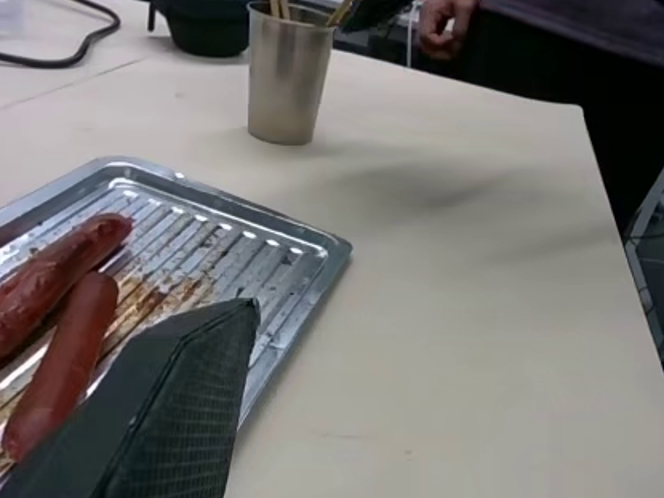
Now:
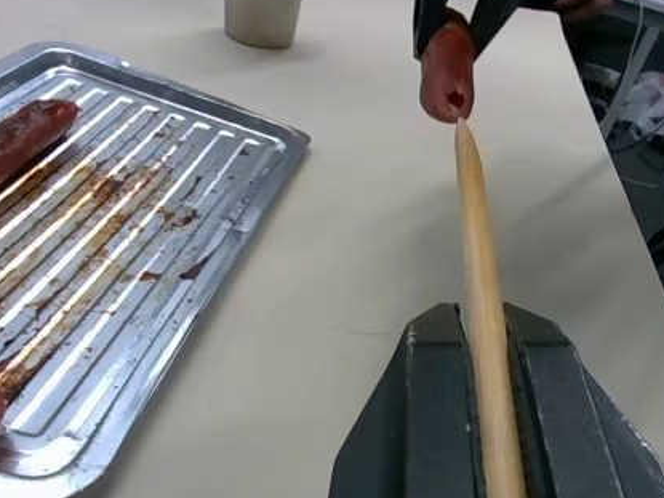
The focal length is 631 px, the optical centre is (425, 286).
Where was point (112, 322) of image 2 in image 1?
hidden
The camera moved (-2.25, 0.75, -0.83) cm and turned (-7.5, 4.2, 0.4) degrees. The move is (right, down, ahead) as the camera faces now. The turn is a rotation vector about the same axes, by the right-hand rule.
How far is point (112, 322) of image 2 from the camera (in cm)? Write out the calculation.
Same point in image 1: hidden, so can't triangulate
Estimated depth ≈ 21.0 cm
